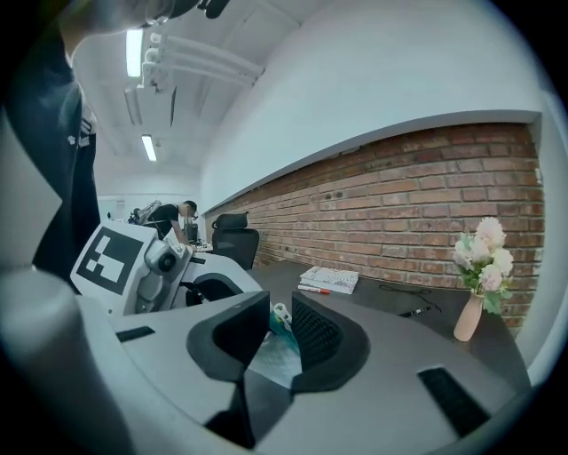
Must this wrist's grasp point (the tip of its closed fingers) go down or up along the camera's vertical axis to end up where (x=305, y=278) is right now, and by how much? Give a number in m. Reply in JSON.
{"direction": "down", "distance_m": 0.202}

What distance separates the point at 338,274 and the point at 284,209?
2.131 ft

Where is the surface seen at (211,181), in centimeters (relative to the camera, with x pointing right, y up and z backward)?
(-148.5, 92.4, -251.6)

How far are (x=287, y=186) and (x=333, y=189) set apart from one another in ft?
1.30

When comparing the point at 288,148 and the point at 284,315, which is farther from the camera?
the point at 288,148

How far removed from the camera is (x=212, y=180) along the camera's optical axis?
2.45 meters

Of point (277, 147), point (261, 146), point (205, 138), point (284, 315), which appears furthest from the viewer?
point (205, 138)

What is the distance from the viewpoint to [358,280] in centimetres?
59.6

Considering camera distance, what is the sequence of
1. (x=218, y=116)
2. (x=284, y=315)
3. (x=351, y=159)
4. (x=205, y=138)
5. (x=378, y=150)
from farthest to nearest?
(x=205, y=138) → (x=218, y=116) → (x=351, y=159) → (x=378, y=150) → (x=284, y=315)

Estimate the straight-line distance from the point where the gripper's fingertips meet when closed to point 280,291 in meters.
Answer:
0.52

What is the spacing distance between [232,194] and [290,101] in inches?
47.41

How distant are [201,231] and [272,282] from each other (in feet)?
12.88

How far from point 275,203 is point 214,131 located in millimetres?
2734

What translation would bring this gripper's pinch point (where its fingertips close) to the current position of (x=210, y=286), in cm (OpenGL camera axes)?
(-6.8, -0.9, -1.5)

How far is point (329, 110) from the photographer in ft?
1.80

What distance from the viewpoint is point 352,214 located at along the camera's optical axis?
661 millimetres

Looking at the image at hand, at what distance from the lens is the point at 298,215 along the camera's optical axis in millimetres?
958

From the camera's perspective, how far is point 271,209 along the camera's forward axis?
1213 mm

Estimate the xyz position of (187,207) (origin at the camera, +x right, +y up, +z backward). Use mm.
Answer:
(-1305, 257, -1598)

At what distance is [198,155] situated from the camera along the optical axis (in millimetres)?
3281

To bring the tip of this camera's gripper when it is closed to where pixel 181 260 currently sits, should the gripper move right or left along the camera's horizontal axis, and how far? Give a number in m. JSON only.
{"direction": "left", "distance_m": 0.093}

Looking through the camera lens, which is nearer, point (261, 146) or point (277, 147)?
point (277, 147)

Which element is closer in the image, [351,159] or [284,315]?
[284,315]

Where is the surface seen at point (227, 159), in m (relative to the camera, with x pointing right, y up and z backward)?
(-0.801, 0.961, -1.734)

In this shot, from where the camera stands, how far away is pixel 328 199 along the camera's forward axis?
2.518ft

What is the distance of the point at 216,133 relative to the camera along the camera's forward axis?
2.44m

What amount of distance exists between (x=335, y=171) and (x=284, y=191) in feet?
1.50
